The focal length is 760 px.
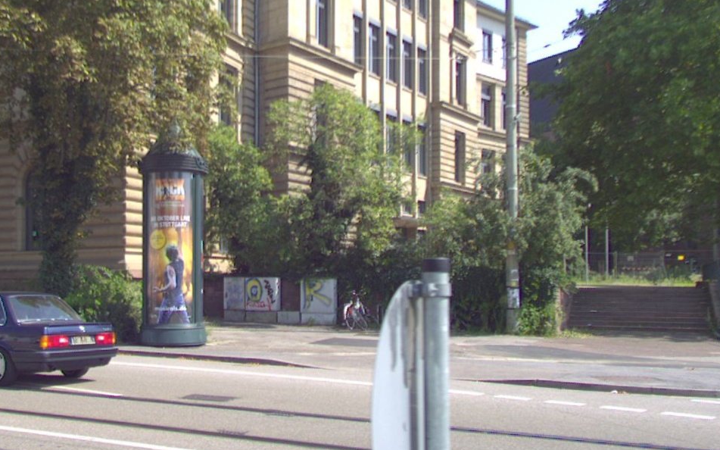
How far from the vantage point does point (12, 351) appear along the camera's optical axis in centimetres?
973

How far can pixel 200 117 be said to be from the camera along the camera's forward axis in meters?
17.4

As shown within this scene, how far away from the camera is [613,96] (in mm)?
28202

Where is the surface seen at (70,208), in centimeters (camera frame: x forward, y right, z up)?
(1751, -702, 42)

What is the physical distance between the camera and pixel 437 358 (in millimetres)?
16628

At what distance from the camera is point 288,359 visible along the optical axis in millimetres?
15040

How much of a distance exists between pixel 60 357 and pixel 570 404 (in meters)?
6.50

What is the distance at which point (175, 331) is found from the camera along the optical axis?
16724 millimetres

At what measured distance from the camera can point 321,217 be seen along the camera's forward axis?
23.8 m

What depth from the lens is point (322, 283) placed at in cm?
2439

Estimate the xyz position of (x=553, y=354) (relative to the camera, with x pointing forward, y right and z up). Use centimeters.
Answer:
(1764, 416, -280)

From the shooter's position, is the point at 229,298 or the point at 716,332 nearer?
the point at 716,332

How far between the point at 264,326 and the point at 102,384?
13401mm

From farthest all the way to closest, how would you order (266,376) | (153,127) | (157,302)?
(153,127), (157,302), (266,376)

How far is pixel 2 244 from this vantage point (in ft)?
84.3

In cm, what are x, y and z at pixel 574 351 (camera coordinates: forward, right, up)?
(1833, 477, -282)

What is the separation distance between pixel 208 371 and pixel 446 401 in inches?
195

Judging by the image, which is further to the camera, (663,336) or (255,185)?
(255,185)

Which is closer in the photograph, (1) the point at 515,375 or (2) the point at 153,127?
(1) the point at 515,375

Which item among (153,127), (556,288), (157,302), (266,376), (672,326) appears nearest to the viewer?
(266,376)

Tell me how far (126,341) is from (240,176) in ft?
57.8

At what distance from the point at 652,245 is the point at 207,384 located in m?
68.6

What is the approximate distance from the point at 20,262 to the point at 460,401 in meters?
20.3
